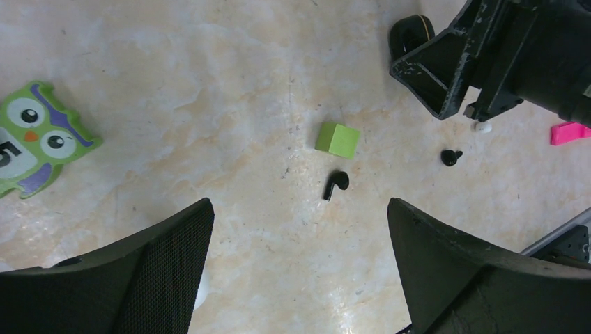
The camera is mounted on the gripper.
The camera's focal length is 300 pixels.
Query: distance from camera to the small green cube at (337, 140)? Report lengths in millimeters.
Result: 252 mm
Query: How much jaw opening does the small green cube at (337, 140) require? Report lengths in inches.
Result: 1.3 in
